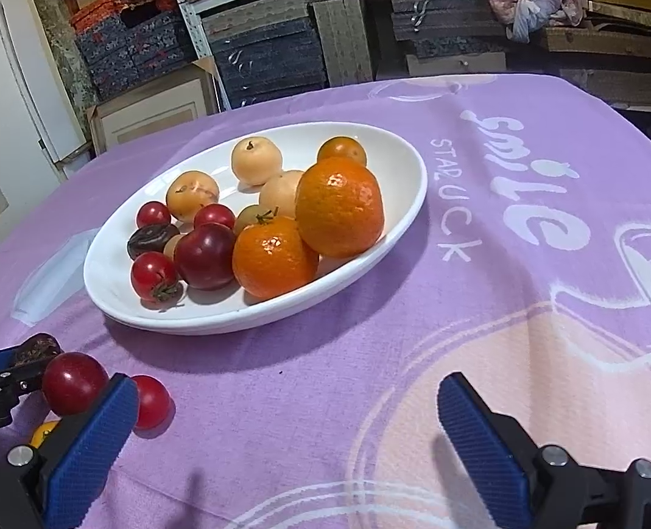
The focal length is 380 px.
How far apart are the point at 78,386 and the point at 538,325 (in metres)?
0.235

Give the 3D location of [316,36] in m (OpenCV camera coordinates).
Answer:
(-0.013, -0.804, 1.141)

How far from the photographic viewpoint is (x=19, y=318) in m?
0.272

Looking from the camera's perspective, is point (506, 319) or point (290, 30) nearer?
point (506, 319)

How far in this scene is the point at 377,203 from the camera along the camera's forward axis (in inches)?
6.62

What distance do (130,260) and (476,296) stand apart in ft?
0.825

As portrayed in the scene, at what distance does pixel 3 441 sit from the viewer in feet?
0.521

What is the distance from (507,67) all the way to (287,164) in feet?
3.729

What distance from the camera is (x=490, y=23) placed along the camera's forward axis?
0.966 meters

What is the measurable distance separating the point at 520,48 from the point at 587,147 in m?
1.010

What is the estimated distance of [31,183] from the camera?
1.136m

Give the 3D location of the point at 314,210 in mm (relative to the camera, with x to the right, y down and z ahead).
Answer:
(-5, -25, 171)

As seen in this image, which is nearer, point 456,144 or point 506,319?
point 506,319

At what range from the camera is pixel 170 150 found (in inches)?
21.28

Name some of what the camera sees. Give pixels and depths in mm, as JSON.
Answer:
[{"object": "round table", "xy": [567, 300], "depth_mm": 168}]

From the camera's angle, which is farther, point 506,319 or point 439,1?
point 439,1

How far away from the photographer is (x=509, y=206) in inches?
9.49

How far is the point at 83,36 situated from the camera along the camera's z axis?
119.1cm
